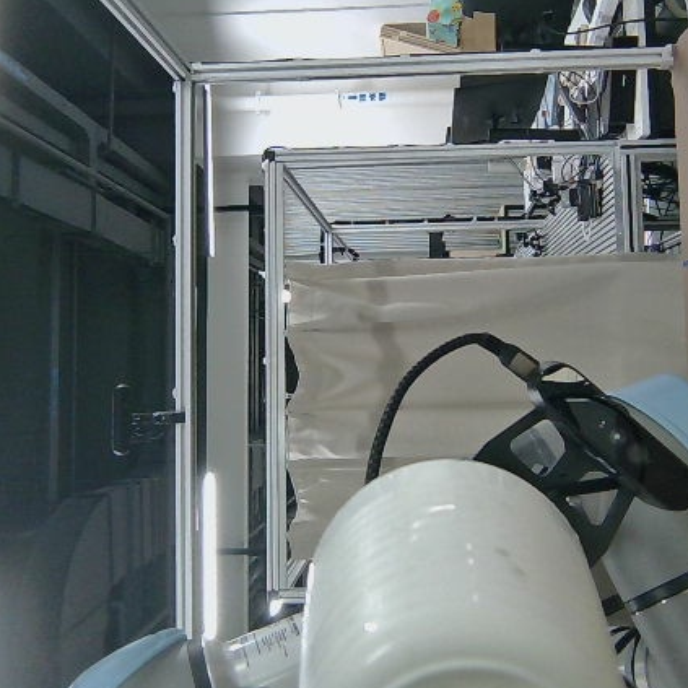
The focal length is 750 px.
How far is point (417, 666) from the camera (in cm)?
16.7
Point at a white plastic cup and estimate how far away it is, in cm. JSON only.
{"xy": [454, 592], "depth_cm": 18.0}
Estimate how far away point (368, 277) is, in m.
1.97
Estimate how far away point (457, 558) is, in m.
0.19
